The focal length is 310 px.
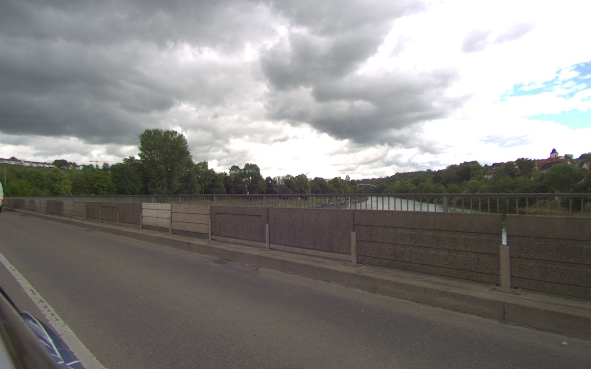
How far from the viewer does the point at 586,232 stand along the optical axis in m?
3.30

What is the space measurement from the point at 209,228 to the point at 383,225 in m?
4.73

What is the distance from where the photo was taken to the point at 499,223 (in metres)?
3.83

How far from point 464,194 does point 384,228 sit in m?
1.81

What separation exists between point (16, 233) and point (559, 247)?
52.2 ft

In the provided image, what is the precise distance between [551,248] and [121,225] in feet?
41.8

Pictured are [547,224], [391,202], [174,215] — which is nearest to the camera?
[547,224]

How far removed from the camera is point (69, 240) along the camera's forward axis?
32.4 feet

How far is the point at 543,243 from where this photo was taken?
11.6ft

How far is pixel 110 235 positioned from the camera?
432 inches

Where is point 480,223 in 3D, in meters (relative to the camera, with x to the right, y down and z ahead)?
(2.45, 0.50, 3.99)

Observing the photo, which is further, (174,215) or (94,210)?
(94,210)

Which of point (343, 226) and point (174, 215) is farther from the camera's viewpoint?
point (174, 215)

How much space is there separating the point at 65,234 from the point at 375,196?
1166 cm

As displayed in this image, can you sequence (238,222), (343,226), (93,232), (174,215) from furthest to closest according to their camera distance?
(93,232), (174,215), (238,222), (343,226)

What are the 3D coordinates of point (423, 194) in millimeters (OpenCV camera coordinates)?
(2548, 213, 5922)

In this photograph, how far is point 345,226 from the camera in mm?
5245

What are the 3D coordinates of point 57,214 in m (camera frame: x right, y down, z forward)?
(-14.07, 1.81, 18.52)

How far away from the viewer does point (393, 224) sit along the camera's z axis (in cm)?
471

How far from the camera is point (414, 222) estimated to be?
4.45m

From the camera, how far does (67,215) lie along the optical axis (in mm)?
17053

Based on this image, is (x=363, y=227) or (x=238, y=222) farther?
(x=238, y=222)

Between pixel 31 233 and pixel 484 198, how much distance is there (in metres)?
15.1
